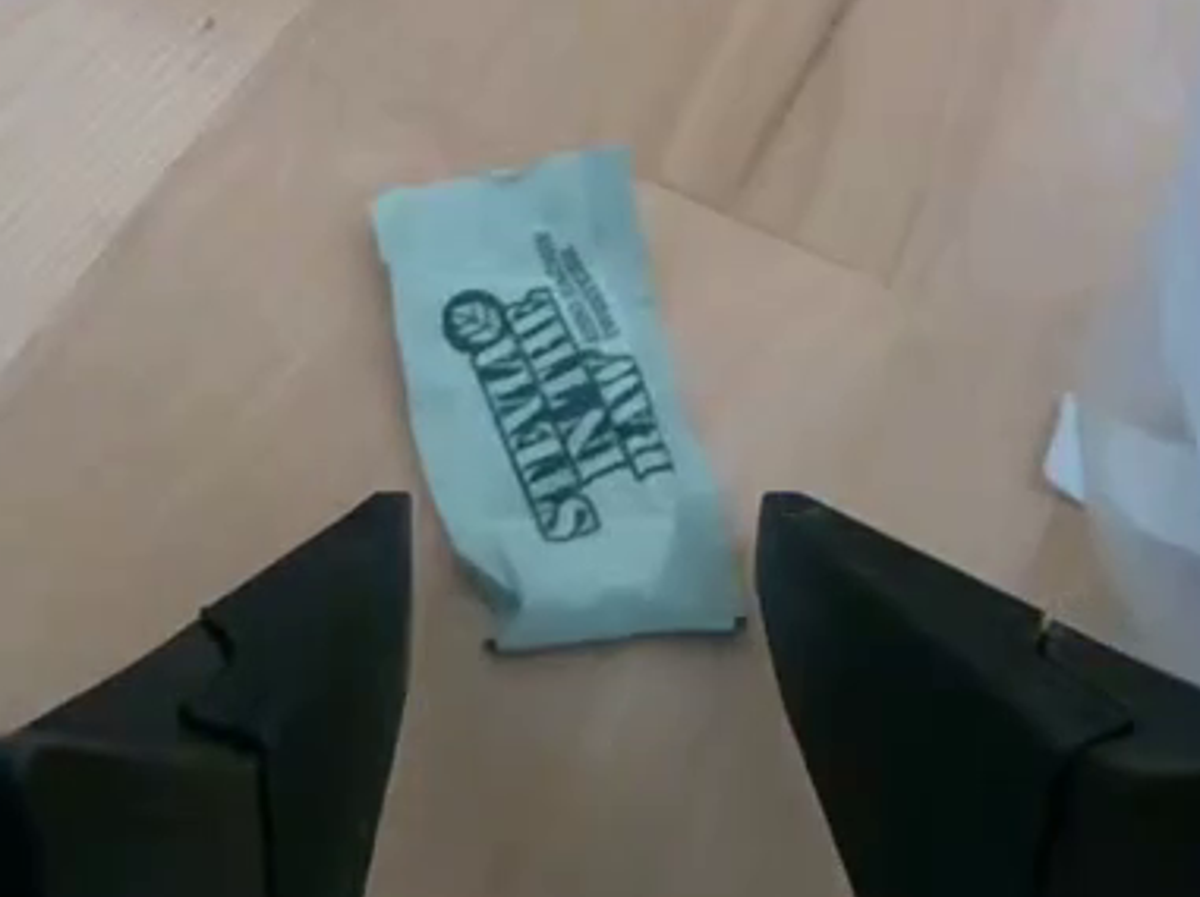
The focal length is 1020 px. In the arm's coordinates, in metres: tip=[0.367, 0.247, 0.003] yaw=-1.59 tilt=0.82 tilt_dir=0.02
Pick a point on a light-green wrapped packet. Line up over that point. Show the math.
Light-green wrapped packet: pixel (546, 401)
Spot straight below the gripper: (582, 541)
Gap right in the picture ≈ -0.004 m
Gap up in the picture ≈ 0.017 m
Picture right, in the arm's axes = (cos(yaw), sin(yaw)) = (cos(-1.59), sin(-1.59)) = (-0.019, -1.000)
Picture up, in the arm's axes = (-sin(yaw), cos(yaw)) = (1.000, -0.019)
Move = gap right × picture right + gap up × picture up = -0.004 × (-0.019, -1.000) + 0.017 × (1.000, -0.019) = (0.017, 0.004) m
New position = tip + move = (0.367, 0.247) + (0.017, 0.004) = (0.384, 0.251) m
Length of the move = √(0.017² + 0.004²) = 0.017 m
Lined up already (within 0.02 m)? 0.017 < 0.02, so yes
